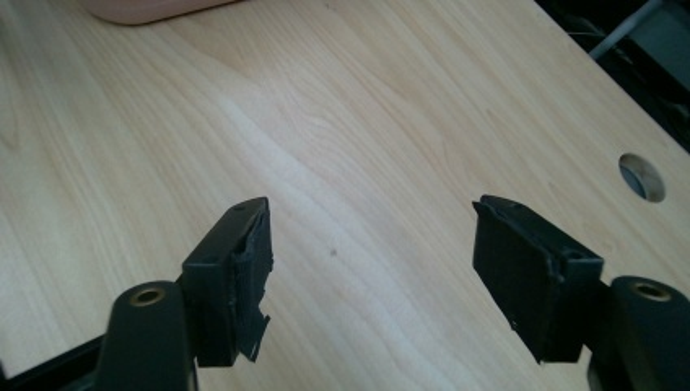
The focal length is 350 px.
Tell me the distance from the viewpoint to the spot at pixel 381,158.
Approximately 24.0 centimeters
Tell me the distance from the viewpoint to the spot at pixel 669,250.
Approximately 28.1 centimeters
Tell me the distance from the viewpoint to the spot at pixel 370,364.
Approximately 18.3 centimeters
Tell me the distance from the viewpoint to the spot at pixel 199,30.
Approximately 24.3 centimeters
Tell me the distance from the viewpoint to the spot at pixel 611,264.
Approximately 25.8 centimeters
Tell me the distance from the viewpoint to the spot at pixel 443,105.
Approximately 27.9 centimeters
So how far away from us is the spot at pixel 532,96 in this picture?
Approximately 31.6 centimeters
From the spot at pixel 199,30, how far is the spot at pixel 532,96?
Approximately 28.1 centimeters
